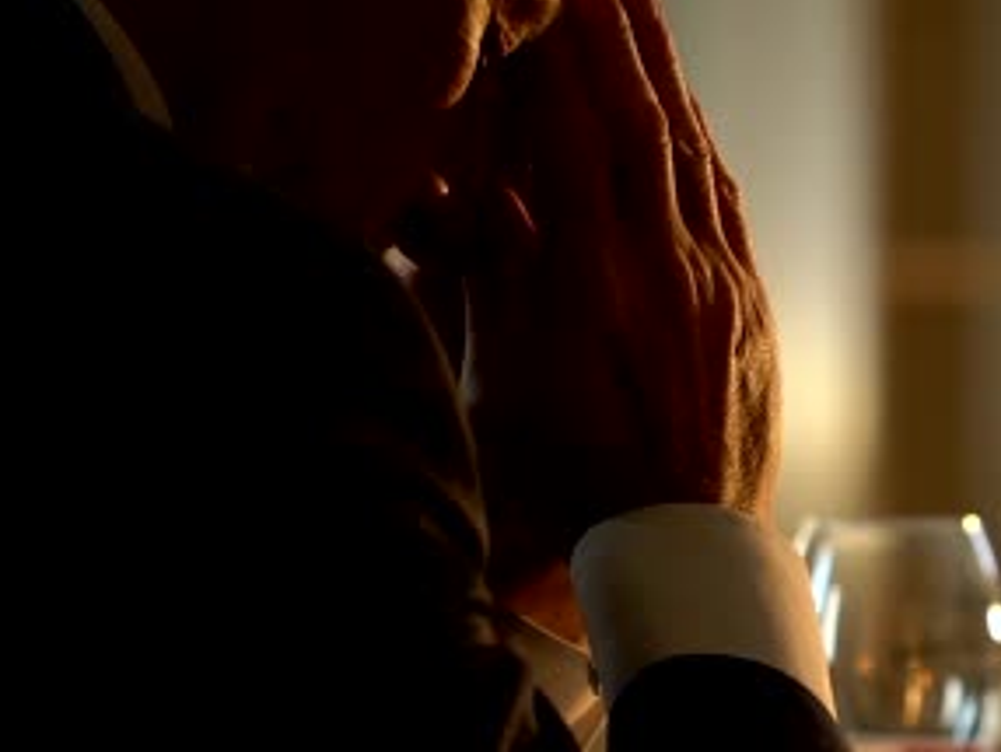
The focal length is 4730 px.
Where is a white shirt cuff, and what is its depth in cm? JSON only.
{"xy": [694, 596], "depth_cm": 143.7}
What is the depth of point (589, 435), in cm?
149.5
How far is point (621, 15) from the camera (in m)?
1.649
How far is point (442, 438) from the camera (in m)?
1.264
